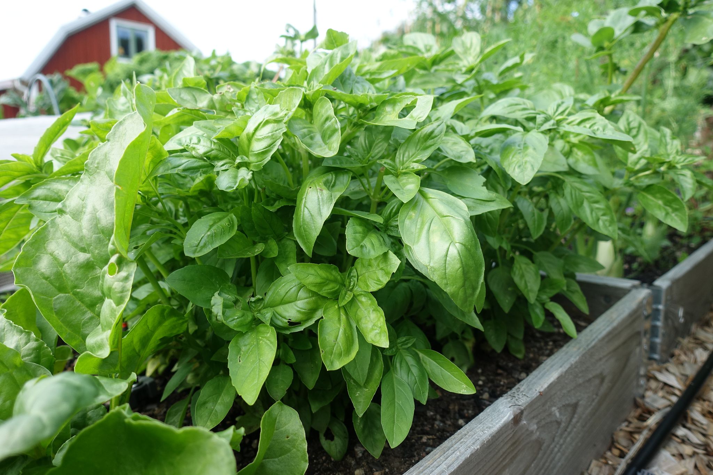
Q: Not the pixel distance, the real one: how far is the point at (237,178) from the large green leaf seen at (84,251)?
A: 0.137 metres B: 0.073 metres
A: A
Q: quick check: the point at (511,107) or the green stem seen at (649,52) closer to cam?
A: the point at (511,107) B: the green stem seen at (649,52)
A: A
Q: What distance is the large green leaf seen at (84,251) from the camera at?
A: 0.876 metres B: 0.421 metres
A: B
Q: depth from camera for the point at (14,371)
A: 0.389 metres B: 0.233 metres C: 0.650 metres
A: A
